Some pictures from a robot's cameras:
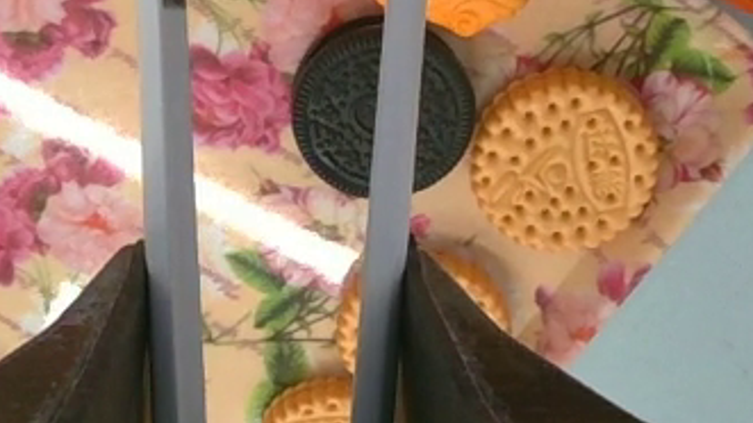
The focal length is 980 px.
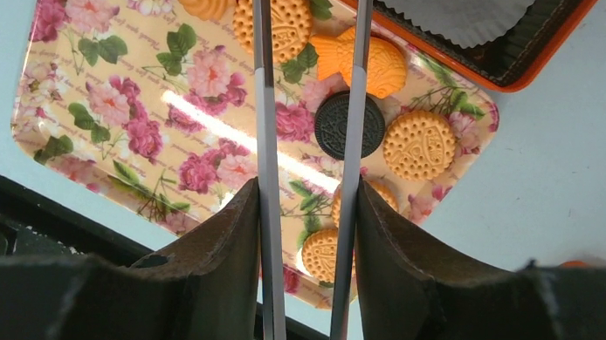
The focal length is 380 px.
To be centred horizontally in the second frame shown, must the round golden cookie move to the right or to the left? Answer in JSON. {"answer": "left"}
